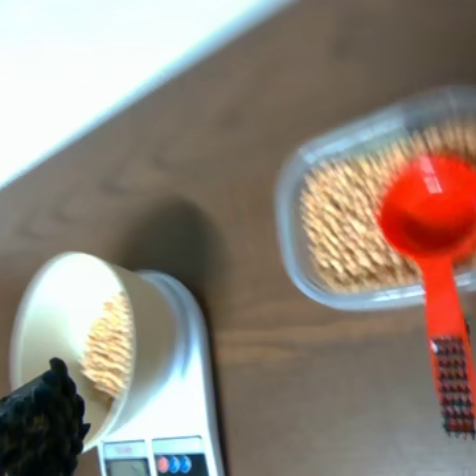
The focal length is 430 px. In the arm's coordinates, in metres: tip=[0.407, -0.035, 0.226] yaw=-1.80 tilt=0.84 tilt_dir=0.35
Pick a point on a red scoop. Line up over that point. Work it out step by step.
Red scoop: pixel (434, 205)
Spot straight below the gripper: (438, 364)
Error right in the image ≈ 0.001 m
Error up in the image ≈ 0.095 m
Image right, in the arm's axes = (cos(yaw), sin(yaw)) = (cos(-1.80), sin(-1.80)) = (-0.227, -0.974)
Image up, in the arm's axes = (-sin(yaw), cos(yaw)) = (0.974, -0.227)
Move = error right · image right + error up · image up = 0.001 · (-0.227, -0.974) + 0.095 · (0.974, -0.227) = (0.092, -0.023) m
Goal = tip + move = (0.407, -0.035) + (0.092, -0.023) = (0.499, -0.058) m
Length of the move = √(0.092² + (-0.023)²) = 0.095 m
Lined up before the move (within 0.02 m)? 0.095 ≥ 0.02, so no
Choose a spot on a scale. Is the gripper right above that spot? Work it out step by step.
Scale: pixel (164, 444)
Spot straight below the gripper: (438, 364)
Error right in the image ≈ -0.265 m
Error up in the image ≈ -0.082 m
Image right, in the arm's axes = (cos(yaw), sin(yaw)) = (cos(-1.80), sin(-1.80)) = (-0.227, -0.974)
Image up, in the arm's axes = (-sin(yaw), cos(yaw)) = (0.974, -0.227)
Move = error right · image right + error up · image up = -0.265 · (-0.227, -0.974) + (-0.082) · (0.974, -0.227) = (-0.020, 0.277) m
Goal = tip + move = (0.407, -0.035) + (-0.020, 0.277) = (0.387, 0.242) m
Length of the move = √((-0.020)² + 0.277²) = 0.278 m
Lined up (within 0.02 m)? 0.278 ≥ 0.02, so no
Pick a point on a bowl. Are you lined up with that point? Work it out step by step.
Bowl: pixel (78, 279)
Spot straight below the gripper: (438, 364)
Error right in the image ≈ -0.323 m
Error up in the image ≈ 0.068 m
Image right, in the arm's axes = (cos(yaw), sin(yaw)) = (cos(-1.80), sin(-1.80)) = (-0.227, -0.974)
Image up, in the arm's axes = (-sin(yaw), cos(yaw)) = (0.974, -0.227)
Move = error right · image right + error up · image up = -0.323 · (-0.227, -0.974) + 0.068 · (0.974, -0.227) = (0.140, 0.299) m
Goal = tip + move = (0.407, -0.035) + (0.140, 0.299) = (0.547, 0.264) m
Length of the move = √(0.140² + 0.299²) = 0.330 m
Lined up (within 0.02 m)? 0.330 ≥ 0.02, so no
